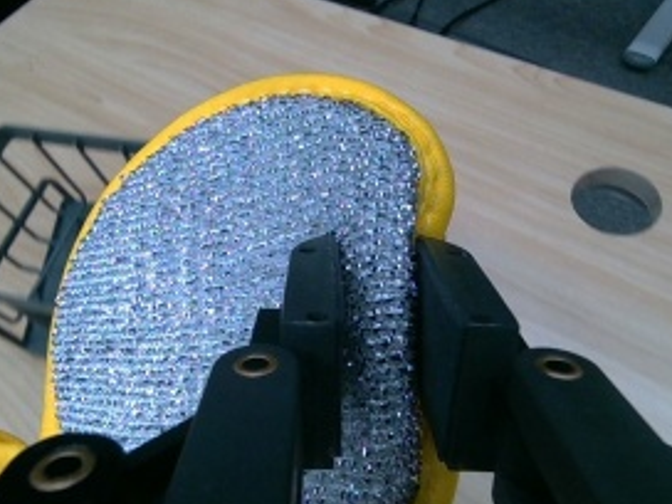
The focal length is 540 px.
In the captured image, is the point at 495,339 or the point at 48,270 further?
the point at 48,270

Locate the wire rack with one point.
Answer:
(8, 245)

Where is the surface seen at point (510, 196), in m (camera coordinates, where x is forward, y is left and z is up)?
(0.333, -0.108, 0.034)

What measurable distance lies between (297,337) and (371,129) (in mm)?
47

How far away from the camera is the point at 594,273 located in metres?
0.300

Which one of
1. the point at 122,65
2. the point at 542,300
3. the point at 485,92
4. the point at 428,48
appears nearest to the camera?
the point at 542,300

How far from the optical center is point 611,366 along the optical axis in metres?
0.271

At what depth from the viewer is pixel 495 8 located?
1453 millimetres

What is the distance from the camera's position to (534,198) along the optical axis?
1.083 feet

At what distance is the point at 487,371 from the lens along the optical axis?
74 mm

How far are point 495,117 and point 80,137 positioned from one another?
0.850 feet

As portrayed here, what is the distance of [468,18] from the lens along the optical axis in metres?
1.447

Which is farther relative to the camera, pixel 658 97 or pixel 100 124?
pixel 658 97

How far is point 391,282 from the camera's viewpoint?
0.302 ft

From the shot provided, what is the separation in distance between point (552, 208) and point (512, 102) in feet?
0.300

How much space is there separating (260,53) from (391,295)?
386 mm

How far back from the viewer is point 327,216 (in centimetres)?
9.7

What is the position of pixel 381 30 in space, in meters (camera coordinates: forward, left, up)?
(0.428, -0.036, 0.175)
